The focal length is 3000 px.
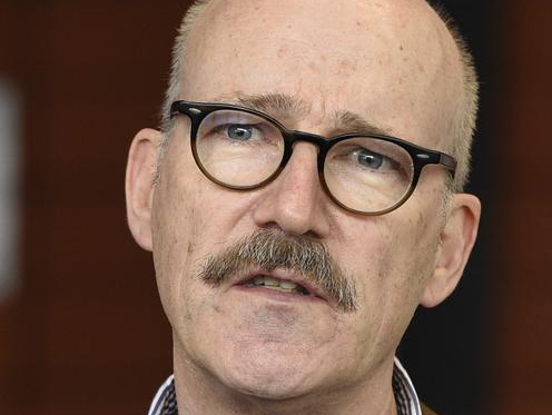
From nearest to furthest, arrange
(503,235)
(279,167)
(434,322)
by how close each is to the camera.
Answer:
(279,167), (434,322), (503,235)

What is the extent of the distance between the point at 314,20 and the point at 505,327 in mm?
6741

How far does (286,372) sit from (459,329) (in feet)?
16.4

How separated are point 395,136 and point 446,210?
1.07ft

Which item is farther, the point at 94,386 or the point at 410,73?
the point at 94,386

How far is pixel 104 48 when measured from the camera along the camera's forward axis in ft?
39.7

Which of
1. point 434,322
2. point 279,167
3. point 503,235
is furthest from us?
point 503,235

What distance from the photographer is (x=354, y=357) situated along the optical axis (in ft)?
15.3

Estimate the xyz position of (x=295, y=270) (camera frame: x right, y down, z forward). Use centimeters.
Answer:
(3, 10, 452)

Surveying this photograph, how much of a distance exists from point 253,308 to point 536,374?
6957mm

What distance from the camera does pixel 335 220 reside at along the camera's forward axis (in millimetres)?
4601

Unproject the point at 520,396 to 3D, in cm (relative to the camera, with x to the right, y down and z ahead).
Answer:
(93, 72, 1137)

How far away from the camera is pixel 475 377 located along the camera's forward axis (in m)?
9.43

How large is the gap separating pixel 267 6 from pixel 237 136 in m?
0.28

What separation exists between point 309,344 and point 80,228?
7.66 metres

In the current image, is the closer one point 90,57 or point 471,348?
point 471,348

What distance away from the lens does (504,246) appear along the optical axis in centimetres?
1145

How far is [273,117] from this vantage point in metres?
4.64

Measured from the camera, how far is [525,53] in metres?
11.4

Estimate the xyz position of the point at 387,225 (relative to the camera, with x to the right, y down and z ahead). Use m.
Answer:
(0.18, 0.03, 4.71)

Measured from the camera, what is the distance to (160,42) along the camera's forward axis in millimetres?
11974

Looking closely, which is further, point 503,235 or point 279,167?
point 503,235

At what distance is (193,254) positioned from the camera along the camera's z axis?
15.4ft
